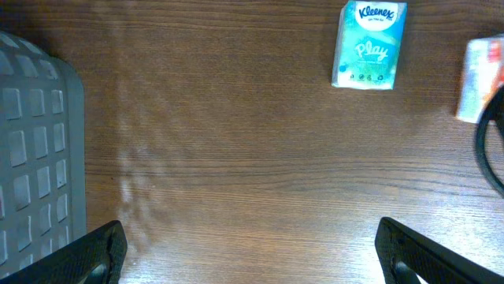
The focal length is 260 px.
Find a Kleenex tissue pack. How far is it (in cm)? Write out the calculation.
Location: (372, 20)
Edges: (337, 40), (399, 49)
Size in the image = √((399 − 337)² + (49 − 40)²) = 63 px
Physical size ≈ 5.5 cm
Distance from the camera = focal length × physical size / size in the image = 260 × 5.5 / 63 = 22.7 cm
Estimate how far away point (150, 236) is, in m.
0.32
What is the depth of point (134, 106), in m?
0.29
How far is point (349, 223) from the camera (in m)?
0.29
